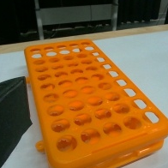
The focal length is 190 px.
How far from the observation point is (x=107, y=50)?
0.430 meters

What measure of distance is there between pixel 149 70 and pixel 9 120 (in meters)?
0.326

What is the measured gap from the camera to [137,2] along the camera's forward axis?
236.5 cm

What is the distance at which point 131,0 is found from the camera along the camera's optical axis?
2317 millimetres

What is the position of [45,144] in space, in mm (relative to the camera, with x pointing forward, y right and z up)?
(172, -34, -54)

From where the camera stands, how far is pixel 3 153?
2.91 inches

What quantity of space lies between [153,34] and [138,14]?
7.168 ft

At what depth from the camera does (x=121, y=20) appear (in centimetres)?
244.0

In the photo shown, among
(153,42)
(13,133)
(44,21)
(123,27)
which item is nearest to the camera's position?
(13,133)

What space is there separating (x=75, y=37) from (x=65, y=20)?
1.327 m

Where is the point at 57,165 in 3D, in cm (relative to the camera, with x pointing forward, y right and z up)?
(15.4, -2.1, -6.5)

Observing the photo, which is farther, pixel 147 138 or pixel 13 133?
pixel 147 138

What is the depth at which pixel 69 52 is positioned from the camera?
31.8cm

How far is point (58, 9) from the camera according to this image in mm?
1707

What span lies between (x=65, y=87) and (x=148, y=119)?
10.7cm

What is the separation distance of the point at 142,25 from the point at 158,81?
238.3 cm

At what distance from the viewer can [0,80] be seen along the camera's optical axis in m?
0.337

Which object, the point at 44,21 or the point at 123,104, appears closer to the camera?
the point at 123,104

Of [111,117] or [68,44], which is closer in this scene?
[111,117]

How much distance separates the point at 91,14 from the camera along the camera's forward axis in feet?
5.998

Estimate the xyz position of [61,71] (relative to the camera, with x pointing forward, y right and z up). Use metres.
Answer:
(0.269, -0.032, 0.018)

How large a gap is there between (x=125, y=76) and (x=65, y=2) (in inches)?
76.40

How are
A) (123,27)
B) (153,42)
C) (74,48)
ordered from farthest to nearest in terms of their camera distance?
(123,27), (153,42), (74,48)
